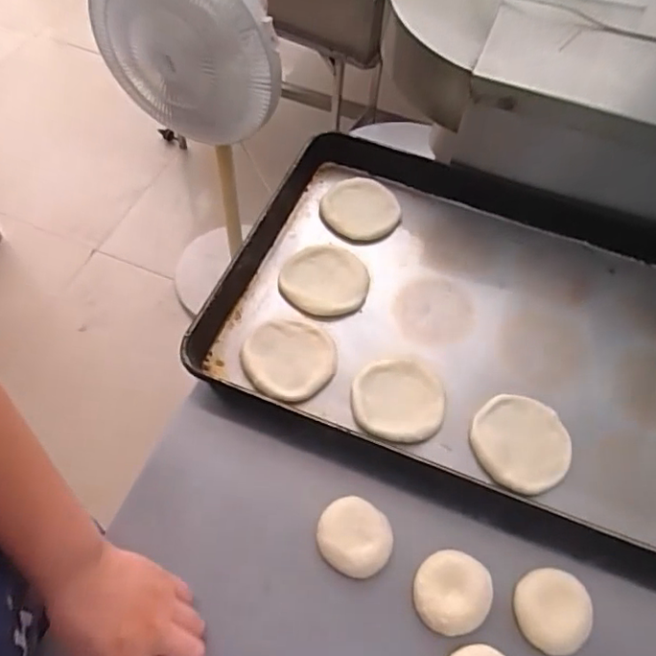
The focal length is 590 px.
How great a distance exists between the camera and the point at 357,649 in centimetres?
50.5

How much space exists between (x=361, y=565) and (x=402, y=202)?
1.570 feet

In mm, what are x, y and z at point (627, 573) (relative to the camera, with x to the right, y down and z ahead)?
(286, 234, 554)

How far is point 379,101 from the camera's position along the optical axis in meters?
1.763

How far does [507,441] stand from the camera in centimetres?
60.6

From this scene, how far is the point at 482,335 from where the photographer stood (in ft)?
2.244

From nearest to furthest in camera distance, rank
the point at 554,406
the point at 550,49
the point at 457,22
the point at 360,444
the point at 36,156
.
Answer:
the point at 360,444 → the point at 554,406 → the point at 550,49 → the point at 457,22 → the point at 36,156

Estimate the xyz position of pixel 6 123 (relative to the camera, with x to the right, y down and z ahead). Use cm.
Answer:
(-94.2, -59.9, 173.4)

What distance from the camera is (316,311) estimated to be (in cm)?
68.9

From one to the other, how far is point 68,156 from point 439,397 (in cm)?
158.3

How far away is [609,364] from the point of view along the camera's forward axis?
2.224ft

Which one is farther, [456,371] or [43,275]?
[43,275]

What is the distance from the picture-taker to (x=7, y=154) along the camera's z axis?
1708 millimetres

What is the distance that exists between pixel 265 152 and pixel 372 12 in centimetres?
83.2

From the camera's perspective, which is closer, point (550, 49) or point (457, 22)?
point (550, 49)

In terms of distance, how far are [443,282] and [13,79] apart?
1.637 metres

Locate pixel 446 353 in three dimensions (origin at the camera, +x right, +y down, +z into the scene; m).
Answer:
(0.135, 0.029, 0.666)

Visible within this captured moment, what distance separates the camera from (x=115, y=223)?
1.687 metres

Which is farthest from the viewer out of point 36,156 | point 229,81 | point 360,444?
point 36,156

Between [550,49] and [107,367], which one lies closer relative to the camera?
[550,49]

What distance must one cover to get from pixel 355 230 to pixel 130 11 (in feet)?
1.696

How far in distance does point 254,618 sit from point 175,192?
157.9cm

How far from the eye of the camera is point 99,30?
988 millimetres
